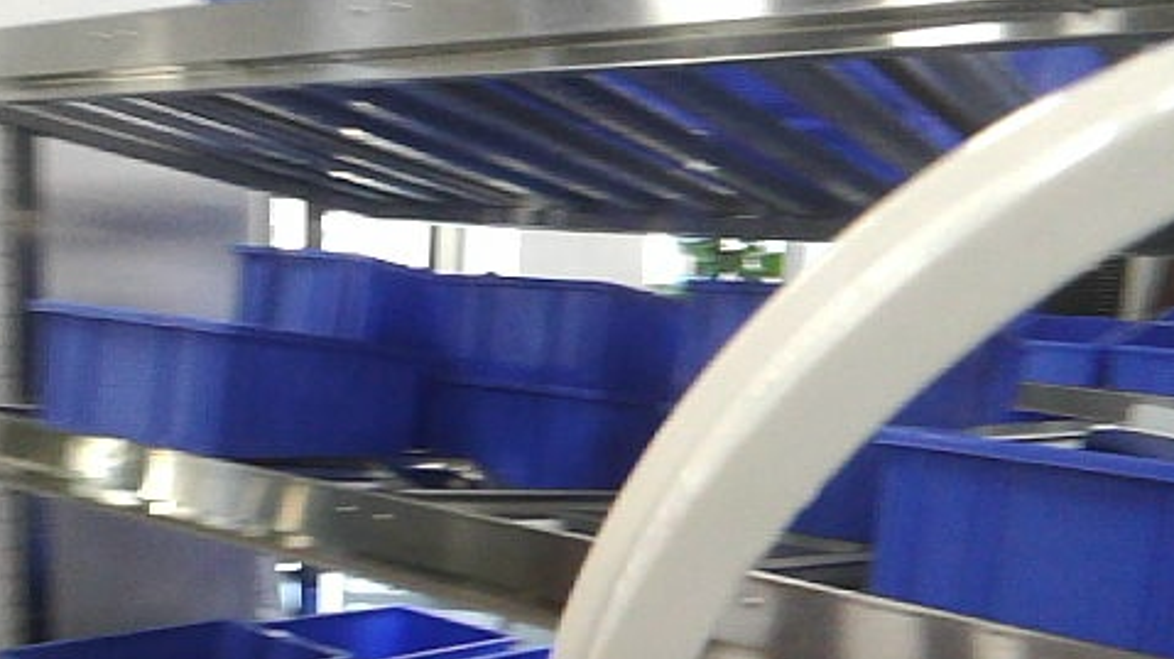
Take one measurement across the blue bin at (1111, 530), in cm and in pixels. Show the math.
True span ≈ 14.1 cm
Edges: (1098, 639), (1120, 457)
Apparent span = √((1120 − 1098)² + (639 − 457)²) = 183 px
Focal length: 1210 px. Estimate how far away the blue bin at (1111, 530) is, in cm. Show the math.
Depth = focal length × true span / apparent span = 1210 × 14.1 / 183 = 93.2 cm
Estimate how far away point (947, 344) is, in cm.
7.8
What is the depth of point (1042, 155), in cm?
7.6
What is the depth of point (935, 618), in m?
0.93
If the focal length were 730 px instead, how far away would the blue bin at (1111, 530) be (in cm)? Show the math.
Depth = focal length × true span / apparent span = 730 × 14.1 / 183 = 56.2 cm
